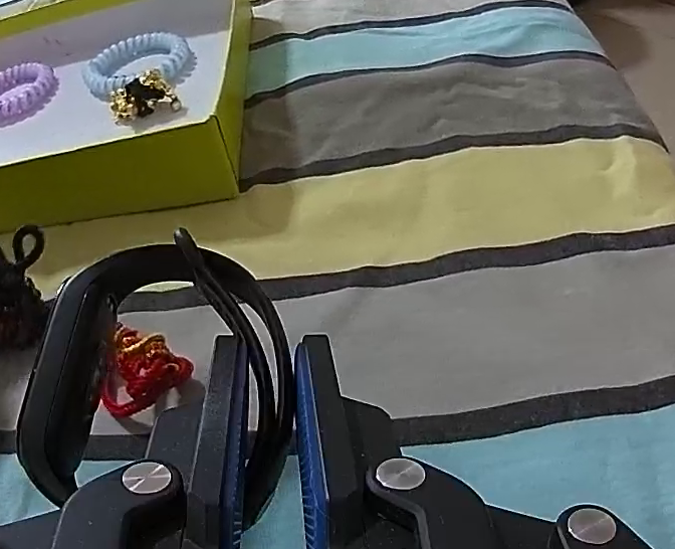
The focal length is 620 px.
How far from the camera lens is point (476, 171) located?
0.203m

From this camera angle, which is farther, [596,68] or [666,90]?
[666,90]

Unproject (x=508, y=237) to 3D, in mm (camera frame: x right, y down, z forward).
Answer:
(52, -10, 184)

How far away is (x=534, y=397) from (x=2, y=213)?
194mm

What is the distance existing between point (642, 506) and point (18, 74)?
13.44 inches

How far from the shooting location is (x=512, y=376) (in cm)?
15.4

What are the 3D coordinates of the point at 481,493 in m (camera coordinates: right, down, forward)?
(0.034, 0.051, 0.135)

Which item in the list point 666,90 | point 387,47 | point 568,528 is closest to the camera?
point 568,528

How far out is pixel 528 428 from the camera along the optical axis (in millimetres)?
143

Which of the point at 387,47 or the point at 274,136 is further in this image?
the point at 387,47

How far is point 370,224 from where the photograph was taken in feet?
0.642

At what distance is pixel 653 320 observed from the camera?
0.513 feet

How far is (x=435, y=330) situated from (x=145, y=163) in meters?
0.109

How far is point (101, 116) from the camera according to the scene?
26.0 cm

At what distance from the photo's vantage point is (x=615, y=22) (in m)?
1.172

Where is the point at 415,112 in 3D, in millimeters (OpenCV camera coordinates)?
(30, -60, 227)

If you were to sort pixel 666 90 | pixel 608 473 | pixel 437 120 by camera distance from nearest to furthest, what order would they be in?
pixel 608 473
pixel 437 120
pixel 666 90

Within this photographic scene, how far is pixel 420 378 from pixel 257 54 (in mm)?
184

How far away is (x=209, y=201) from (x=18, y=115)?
139mm

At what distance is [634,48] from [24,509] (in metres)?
1.287

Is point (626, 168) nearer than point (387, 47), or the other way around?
point (626, 168)

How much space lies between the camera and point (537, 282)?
0.171 meters

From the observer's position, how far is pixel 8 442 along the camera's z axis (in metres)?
0.157
